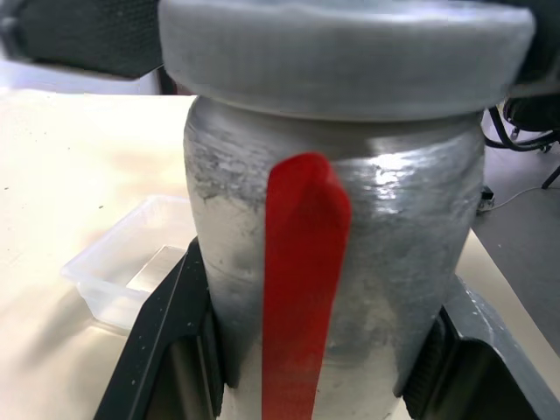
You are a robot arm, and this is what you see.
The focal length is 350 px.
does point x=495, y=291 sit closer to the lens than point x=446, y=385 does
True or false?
False.

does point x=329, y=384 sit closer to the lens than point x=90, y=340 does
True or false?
True.

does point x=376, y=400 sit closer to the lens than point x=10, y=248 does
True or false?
True.

